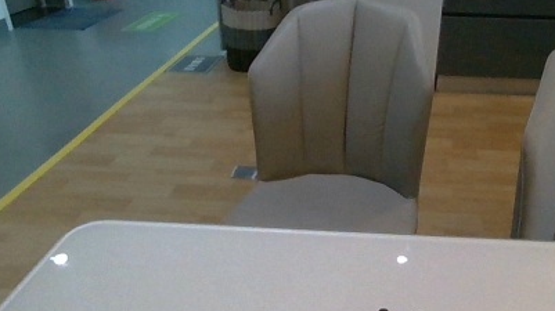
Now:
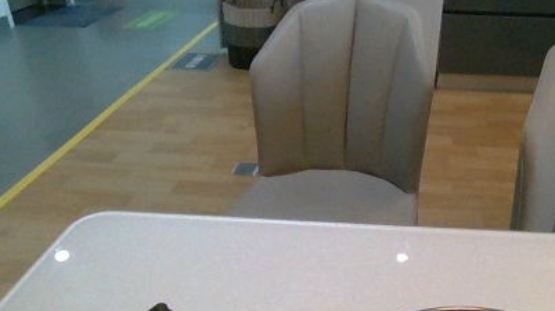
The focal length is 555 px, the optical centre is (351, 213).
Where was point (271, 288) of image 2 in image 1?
[269, 299]
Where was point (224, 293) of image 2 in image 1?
[221, 305]
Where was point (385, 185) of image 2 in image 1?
[385, 190]
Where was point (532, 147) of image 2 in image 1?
[533, 152]
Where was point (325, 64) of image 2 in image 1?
[324, 68]
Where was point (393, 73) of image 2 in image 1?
[393, 78]
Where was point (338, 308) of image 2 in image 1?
out of view
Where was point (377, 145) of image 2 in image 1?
[376, 150]
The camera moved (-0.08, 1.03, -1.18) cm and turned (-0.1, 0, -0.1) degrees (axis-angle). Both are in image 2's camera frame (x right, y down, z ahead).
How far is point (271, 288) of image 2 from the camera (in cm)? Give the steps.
Match in image 1: (269, 299)
Lens distortion: small
With the camera's turn undone = (269, 299) rotated by (0.1, 0, 0.1) degrees = (269, 298)
Shift in y = 298 - 288 = 10 px
Pixels from centre = 298 - 213 = 85 px
Depth = (focal length * move down - pixels from centre * move ahead) / shift = (555 * 1.03 - 85 * (-1.18)) / 10 = (571.65 - (-100.3)) / 10 = 671.95 / 10 = 67.2 cm
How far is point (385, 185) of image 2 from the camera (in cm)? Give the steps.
Match in image 1: (385, 190)
Lens distortion: small
With the camera's turn undone = (385, 190) rotated by (0.1, 0, 0.1) degrees = (385, 189)
Shift in y = 189 - 185 = 4 px, too small to triangulate
Depth by eye ≈ 149.9 cm
